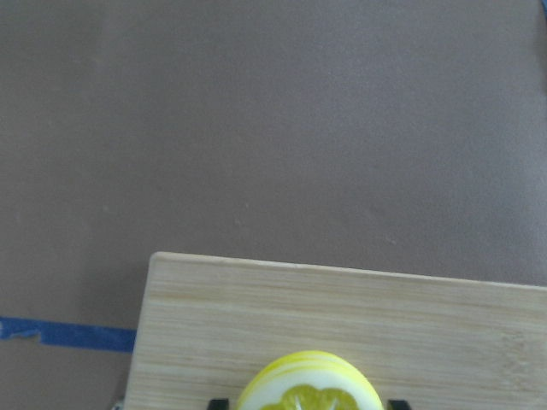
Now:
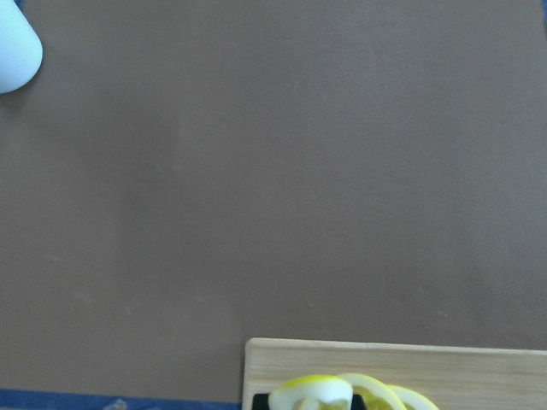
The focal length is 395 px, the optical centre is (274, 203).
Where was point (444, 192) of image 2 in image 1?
[403, 107]
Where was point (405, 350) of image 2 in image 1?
[340, 272]
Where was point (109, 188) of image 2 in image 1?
[13, 78]
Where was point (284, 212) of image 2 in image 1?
[217, 117]
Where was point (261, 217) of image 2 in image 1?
[190, 121]
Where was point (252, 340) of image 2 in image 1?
[157, 254]
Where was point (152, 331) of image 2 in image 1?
[44, 243]
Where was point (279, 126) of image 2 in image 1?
[221, 23]
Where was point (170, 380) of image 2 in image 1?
[59, 300]
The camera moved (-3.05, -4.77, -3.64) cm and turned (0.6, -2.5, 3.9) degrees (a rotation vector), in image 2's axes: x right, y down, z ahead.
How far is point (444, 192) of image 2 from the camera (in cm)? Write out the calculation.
In image 1: (403, 107)
Lens distortion: small
With the camera's turn undone = (403, 107) rotated by (-0.6, 2.5, -3.9) degrees = (415, 101)
Parallax in y = 101 - 192 = -91 px
Pixels from centre = 101 - 203 = -102 px
Depth = (focal length · move down - pixels from centre · move ahead) / parallax = (395 · (-4.77) - (-102) · (-3.64)) / (-91) = (-1884.15 - 371.28) / (-91) = -2255.43 / (-91) = 24.8 cm
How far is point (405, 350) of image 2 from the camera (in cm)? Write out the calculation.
In image 1: (340, 272)
Lens distortion: small
With the camera's turn undone = (340, 272) rotated by (-0.6, 2.5, -3.9) degrees = (363, 272)
Parallax in y = 272 - 350 = -78 px
Pixels from centre = 272 - 203 = 69 px
Depth = (focal length · move down - pixels from centre · move ahead) / parallax = (395 · (-4.77) - 69 · (-3.64)) / (-78) = (-1884.15 - (-251.16)) / (-78) = -1632.99 / (-78) = 20.9 cm
